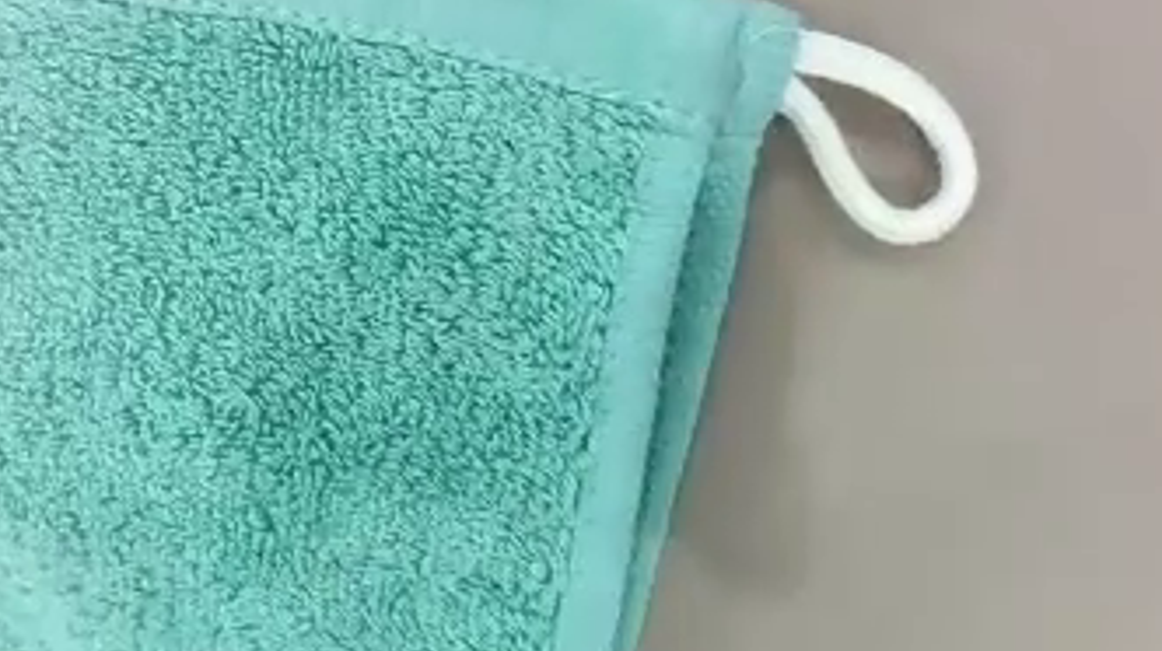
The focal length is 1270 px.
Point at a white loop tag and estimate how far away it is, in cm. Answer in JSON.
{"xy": [827, 57], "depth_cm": 14.9}
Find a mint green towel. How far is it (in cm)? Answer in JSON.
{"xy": [127, 313], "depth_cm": 16.1}
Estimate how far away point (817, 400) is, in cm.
16.6
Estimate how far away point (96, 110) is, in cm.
15.2
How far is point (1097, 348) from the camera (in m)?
0.164
